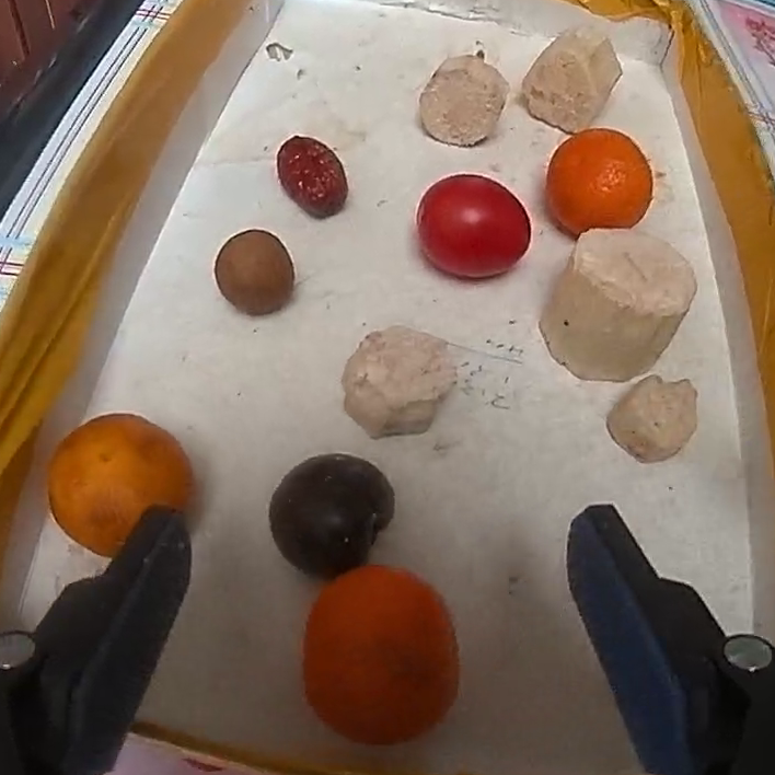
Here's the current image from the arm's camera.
Tapping the brown round fruit @ (255,274) on its left edge sends it which way, away from the centre or toward the centre of the image?
toward the centre

Which direction, right or left from the camera's perspective, does the red date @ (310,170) travel if someone pushes it directly away from the tomato @ (474,230)?
left

The brown round fruit @ (255,274) sits toward which compass direction, west or east, if this photo was taken with the camera level and looking south?
east

